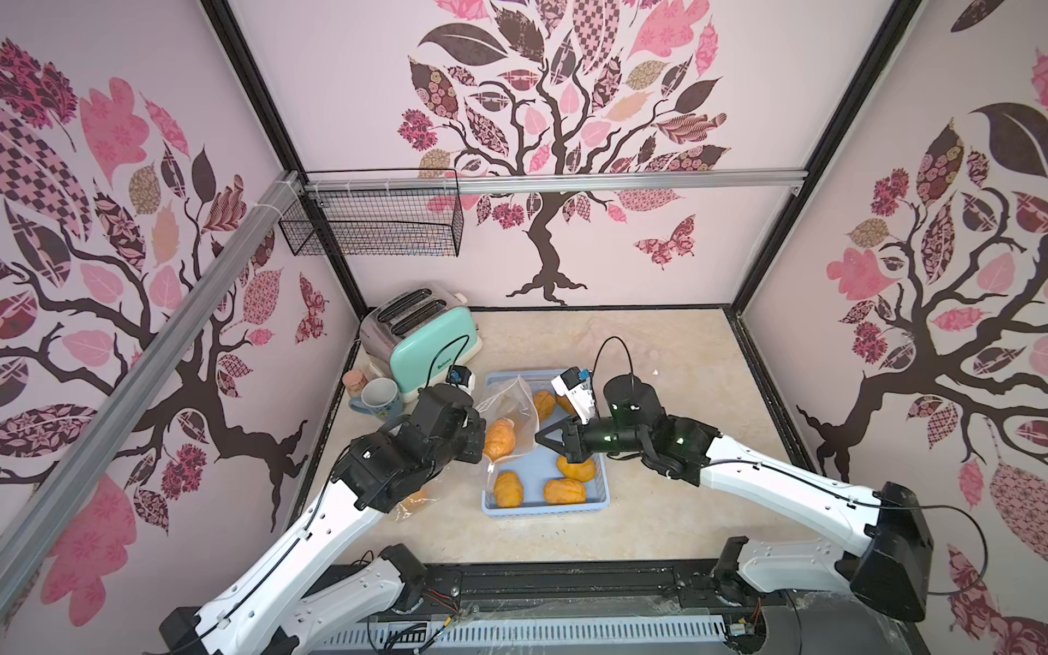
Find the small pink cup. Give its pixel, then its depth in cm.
(355, 380), 93.3 cm
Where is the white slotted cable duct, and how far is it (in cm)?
(371, 632), 71.6 cm
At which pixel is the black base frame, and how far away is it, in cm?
(767, 623), 72.0 cm
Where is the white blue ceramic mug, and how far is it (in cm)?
(379, 393), 94.4 cm
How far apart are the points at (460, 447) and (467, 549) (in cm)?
34.1
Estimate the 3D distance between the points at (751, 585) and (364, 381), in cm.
87.1
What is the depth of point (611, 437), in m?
0.610
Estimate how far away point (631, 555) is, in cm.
79.9
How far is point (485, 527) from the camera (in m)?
0.836
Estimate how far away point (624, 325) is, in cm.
118.6
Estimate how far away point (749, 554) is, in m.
0.638
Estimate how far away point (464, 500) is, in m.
0.862
